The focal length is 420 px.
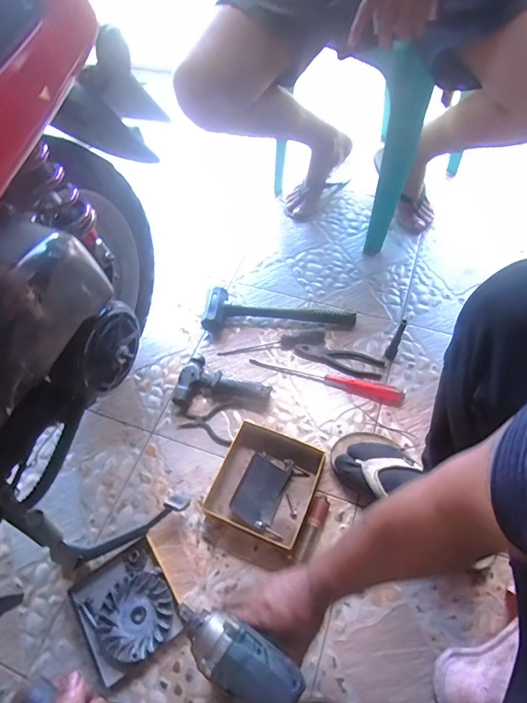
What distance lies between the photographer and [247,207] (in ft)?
4.134

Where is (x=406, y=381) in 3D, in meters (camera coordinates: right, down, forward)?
(0.289, 0.060, 0.841)

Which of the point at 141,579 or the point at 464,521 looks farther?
the point at 141,579

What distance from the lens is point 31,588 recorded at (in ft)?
2.253

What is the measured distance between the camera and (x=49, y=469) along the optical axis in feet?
2.030

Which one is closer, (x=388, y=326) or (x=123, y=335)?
(x=123, y=335)

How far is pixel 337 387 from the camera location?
2.758 feet

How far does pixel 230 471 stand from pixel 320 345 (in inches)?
12.73

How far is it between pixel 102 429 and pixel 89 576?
0.258 metres

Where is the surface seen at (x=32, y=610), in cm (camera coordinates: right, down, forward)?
(-37.0, 41.6, 66.7)

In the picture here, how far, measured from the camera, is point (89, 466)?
0.786m

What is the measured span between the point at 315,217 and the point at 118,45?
2.399 ft

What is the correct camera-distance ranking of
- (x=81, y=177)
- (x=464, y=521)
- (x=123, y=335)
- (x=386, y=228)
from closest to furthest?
1. (x=464, y=521)
2. (x=123, y=335)
3. (x=81, y=177)
4. (x=386, y=228)

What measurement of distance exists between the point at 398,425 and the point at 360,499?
162 mm

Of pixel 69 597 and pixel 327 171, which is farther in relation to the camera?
pixel 327 171

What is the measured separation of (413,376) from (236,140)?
768 mm

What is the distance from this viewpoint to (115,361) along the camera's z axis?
56.5cm

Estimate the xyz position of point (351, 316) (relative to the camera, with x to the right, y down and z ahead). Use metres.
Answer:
(0.200, -0.080, 0.940)

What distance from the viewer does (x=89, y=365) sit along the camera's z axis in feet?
1.749

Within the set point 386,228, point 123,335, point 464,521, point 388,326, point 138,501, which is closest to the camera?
point 464,521

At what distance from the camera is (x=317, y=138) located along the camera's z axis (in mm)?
1020

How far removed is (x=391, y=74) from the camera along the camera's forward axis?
0.741 m

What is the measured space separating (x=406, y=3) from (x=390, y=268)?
1.750 ft
